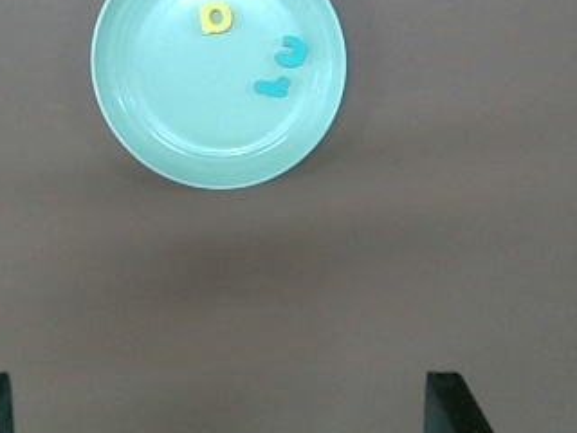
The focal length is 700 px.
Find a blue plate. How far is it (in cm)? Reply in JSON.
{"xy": [217, 44], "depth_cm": 55.8}
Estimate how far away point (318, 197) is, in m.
0.590
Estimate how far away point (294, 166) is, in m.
0.584
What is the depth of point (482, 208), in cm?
59.4
